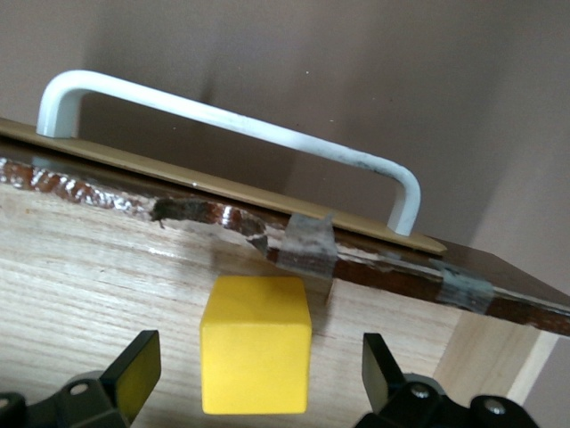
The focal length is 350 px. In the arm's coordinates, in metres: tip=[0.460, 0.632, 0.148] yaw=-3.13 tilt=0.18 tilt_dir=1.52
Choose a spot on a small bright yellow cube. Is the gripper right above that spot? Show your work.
Small bright yellow cube: pixel (256, 342)
Where the gripper would land: (264, 340)
Gap right in the image ~ -0.003 m
Gap up in the image ~ 0.010 m
Image right, in the arm's axes = (cos(yaw), sin(yaw)) = (cos(-3.13), sin(-3.13)) = (-1.000, -0.012)
Image up, in the arm's axes = (-sin(yaw), cos(yaw)) = (0.012, -1.000)
Move = gap right * image right + gap up * image up = -0.003 * (-1.000, -0.012) + 0.010 * (0.012, -1.000) = (0.003, -0.010) m
Goal = tip + move = (0.460, 0.632) + (0.003, -0.010) = (0.463, 0.622) m
Distance to move = sqrt(0.003**2 + (-0.010)**2) = 0.010 m
Lined up (within 0.02 m)? 0.010 < 0.02, so yes
